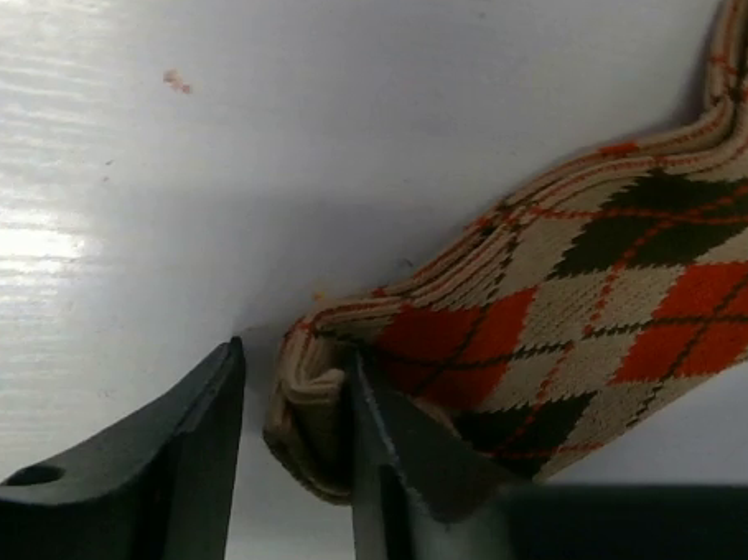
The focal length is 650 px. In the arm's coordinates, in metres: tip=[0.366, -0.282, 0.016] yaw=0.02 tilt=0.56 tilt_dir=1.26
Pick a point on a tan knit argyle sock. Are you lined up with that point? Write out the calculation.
Tan knit argyle sock: at (674, 257)
Going straight down, the gripper lands at: (293, 359)
Offset right in the picture: about 0.088 m
Offset up in the picture: about 0.023 m
Picture right, in the arm's axes = (cos(yaw), sin(yaw)) = (cos(0.02), sin(0.02)) = (1.000, 0.020)
Picture up, in the arm's axes = (-sin(yaw), cos(yaw)) = (-0.020, 1.000)
Move = offset right * picture right + offset up * picture up = 0.088 * (1.000, 0.020) + 0.023 * (-0.020, 1.000) = (0.088, 0.025) m
New position = tip + move = (0.366, -0.282) + (0.088, 0.025) = (0.454, -0.257) m
Length of the move = sqrt(0.088^2 + 0.025^2) = 0.091 m
Lined up (within 0.02 m)? 0.091 >= 0.02, so no
